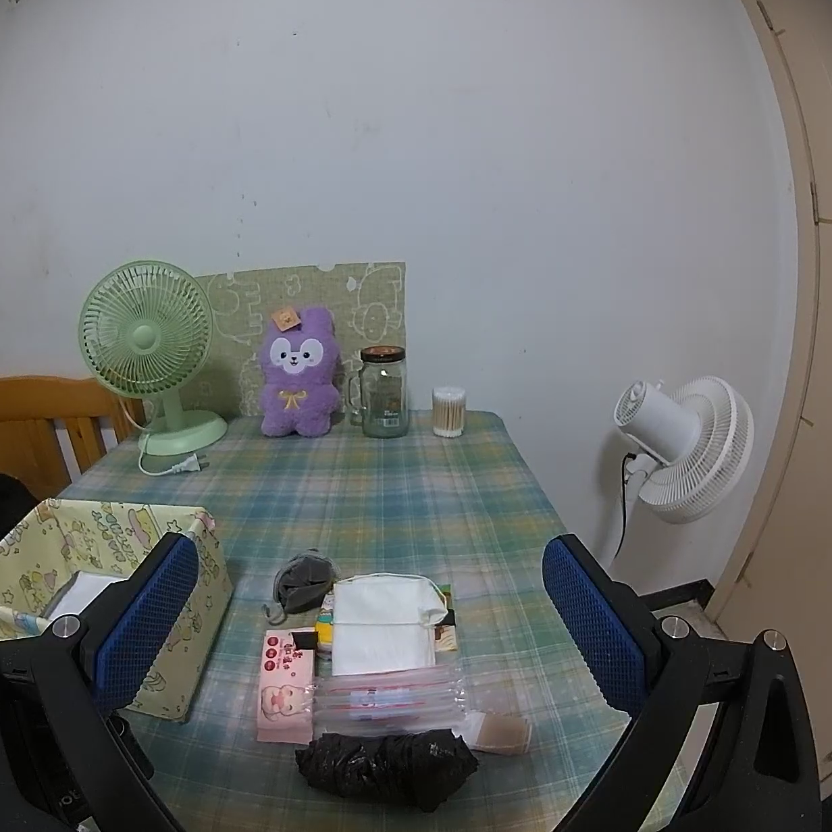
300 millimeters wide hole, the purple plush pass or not yes
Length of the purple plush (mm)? About 218 millimeters.
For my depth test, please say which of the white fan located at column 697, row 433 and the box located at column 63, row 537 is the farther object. I think the white fan.
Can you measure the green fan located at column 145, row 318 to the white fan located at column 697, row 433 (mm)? About 933 millimeters.
